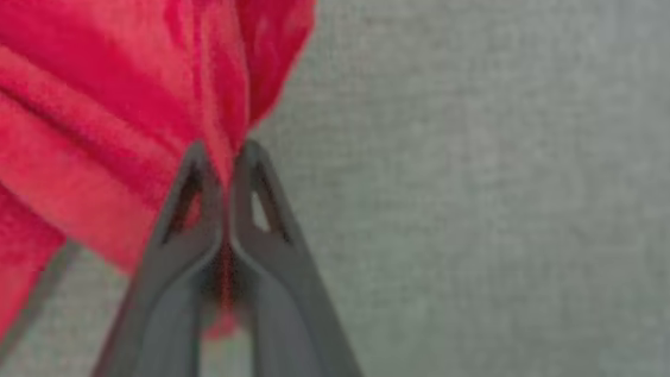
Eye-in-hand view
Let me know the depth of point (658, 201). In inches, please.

~6.8 in

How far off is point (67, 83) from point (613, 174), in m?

~0.143 m

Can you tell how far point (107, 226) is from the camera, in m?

~0.129 m

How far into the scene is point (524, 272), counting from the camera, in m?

~0.166 m

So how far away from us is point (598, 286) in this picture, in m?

~0.170 m

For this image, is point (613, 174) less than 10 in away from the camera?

Yes

